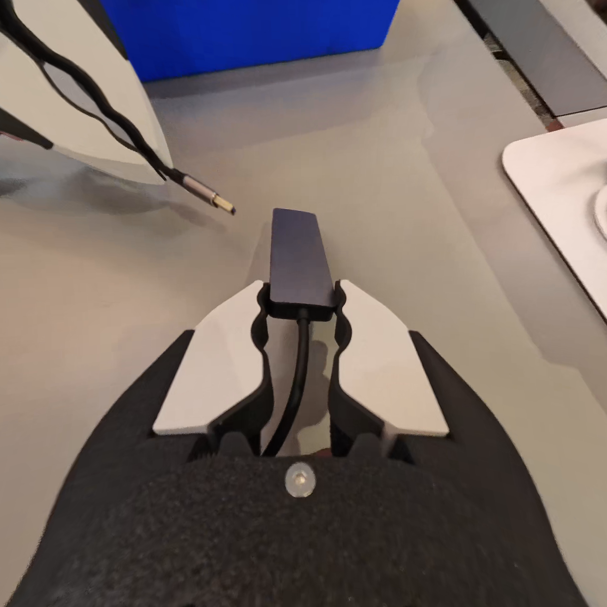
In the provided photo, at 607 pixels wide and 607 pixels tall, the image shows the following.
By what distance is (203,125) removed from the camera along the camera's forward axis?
22.8 centimetres

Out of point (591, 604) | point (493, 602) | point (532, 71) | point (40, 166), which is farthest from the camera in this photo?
point (532, 71)

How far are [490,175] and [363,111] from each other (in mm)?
134

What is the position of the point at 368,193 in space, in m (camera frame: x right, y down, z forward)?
(0.056, -0.095, 0.220)

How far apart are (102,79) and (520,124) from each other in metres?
0.351

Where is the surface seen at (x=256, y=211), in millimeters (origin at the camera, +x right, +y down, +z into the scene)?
(-38, -75, 207)

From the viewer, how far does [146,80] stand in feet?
0.769

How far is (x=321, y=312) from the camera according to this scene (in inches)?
4.74

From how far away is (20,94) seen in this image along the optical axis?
0.112 m

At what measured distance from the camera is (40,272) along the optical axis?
180 mm

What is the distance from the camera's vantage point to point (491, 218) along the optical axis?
22.2 cm

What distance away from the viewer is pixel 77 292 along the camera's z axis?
0.584 feet

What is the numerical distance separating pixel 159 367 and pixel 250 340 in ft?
0.093

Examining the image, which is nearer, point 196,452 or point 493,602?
point 493,602

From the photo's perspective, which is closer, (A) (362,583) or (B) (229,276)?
(A) (362,583)

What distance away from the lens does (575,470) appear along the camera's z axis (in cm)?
16.8

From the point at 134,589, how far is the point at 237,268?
17.1 centimetres

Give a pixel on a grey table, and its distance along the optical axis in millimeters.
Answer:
(394, 229), 211 millimeters

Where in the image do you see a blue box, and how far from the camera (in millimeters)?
[246,36], 227 millimeters
